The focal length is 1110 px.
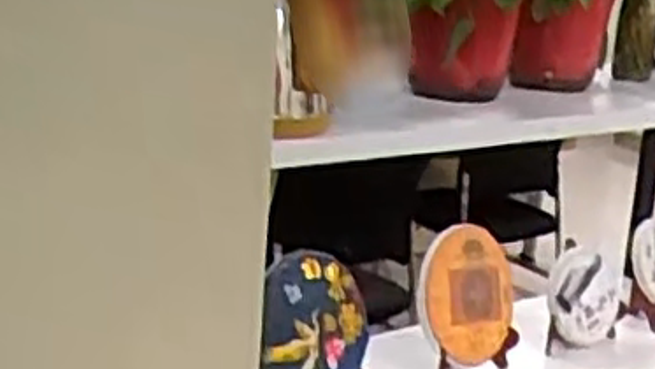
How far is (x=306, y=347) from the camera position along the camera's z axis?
1.236m

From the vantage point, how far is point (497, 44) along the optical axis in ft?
4.241

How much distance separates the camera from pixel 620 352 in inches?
63.10

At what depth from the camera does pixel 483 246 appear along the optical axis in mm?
1473

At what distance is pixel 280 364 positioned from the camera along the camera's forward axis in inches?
47.62

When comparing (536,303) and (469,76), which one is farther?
(536,303)

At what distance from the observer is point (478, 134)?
3.965 ft

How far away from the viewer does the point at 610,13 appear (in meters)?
1.431

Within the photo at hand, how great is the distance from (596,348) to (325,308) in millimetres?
514

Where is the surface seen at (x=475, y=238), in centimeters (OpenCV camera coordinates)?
(19.6, 7.1, 145.9)

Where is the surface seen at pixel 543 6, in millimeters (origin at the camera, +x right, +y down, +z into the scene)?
(246, -203, 1260)

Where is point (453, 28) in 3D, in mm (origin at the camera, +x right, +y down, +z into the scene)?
(145, -177, 1264)

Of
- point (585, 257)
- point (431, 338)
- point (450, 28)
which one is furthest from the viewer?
point (585, 257)

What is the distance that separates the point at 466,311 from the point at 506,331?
74 mm

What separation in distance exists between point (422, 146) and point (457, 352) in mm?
376

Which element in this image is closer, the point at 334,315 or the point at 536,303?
the point at 334,315

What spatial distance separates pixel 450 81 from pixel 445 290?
0.267m

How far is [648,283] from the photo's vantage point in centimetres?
168.0

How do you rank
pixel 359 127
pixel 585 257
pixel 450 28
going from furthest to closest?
pixel 585 257, pixel 450 28, pixel 359 127

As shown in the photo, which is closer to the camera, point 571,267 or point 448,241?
point 448,241

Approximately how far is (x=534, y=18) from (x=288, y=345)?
18.27 inches

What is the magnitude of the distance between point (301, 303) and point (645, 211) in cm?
70.1

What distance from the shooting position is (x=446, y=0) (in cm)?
122.5
